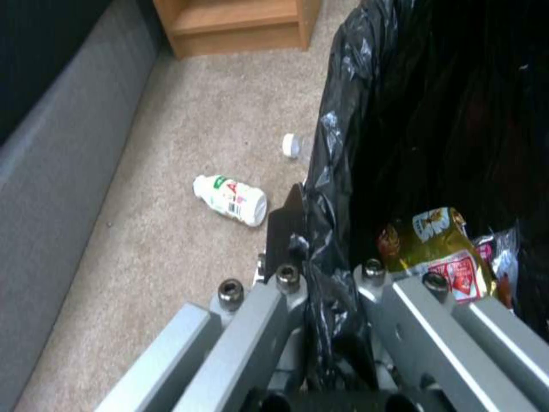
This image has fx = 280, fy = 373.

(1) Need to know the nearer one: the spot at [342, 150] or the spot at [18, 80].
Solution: the spot at [342, 150]
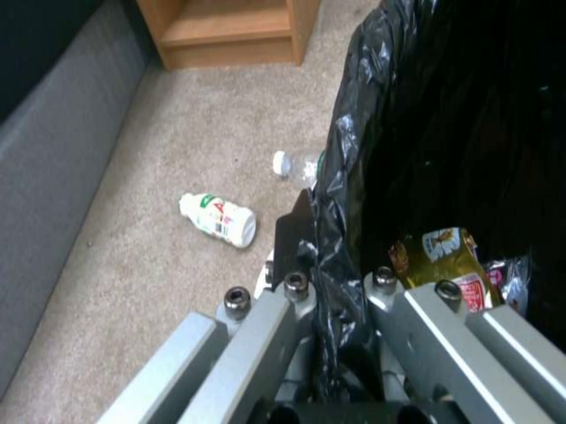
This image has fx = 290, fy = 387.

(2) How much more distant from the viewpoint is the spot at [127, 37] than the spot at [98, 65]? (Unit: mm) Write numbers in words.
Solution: one hundred fifteen millimetres
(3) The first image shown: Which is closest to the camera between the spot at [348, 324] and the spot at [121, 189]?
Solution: the spot at [348, 324]
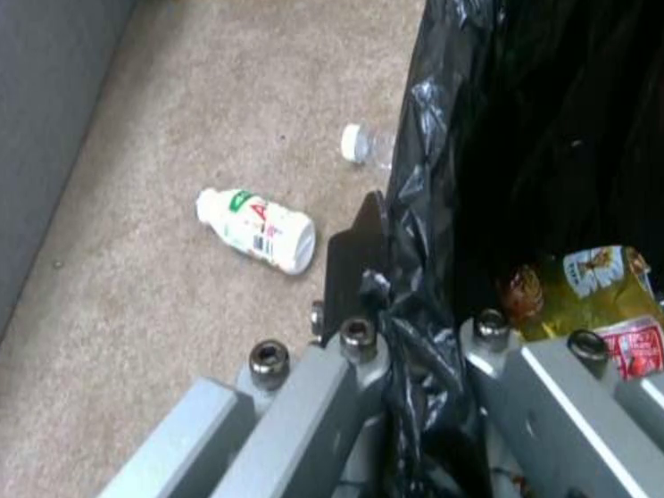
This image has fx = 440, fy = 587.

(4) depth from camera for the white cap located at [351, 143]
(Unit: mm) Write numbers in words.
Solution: four hundred ninety-six millimetres
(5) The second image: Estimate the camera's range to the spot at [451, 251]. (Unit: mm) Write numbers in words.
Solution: two hundred eleven millimetres
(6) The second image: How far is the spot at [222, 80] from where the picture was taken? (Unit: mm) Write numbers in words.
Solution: seven hundred thirty-eight millimetres
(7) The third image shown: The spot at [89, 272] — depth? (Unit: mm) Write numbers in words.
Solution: five hundred forty-two millimetres
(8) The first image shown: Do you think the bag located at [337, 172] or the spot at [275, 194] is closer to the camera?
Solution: the bag located at [337, 172]
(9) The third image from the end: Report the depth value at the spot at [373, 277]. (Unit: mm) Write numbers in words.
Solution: ninety-five millimetres
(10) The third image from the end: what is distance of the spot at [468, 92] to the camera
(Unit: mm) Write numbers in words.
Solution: one hundred seventy-eight millimetres
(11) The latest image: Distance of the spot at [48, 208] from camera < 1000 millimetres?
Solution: yes
